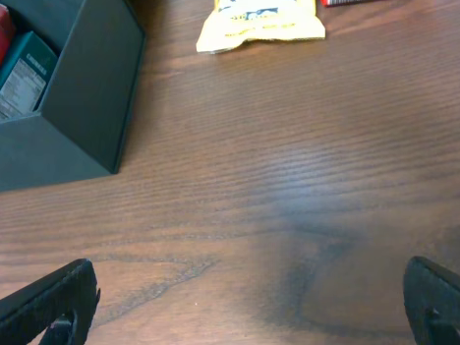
Still short of the yellow pack after the jaws advance 60 centimetres straight ahead?
1: No 2: Yes
1
Would you say the teal carton at column 22, row 80 is left or right of the gripper?
1: right 2: left
2
Which direction and how far sideways to align the fingertips with the yellow pack in centimeters?
right 0.7 centimetres
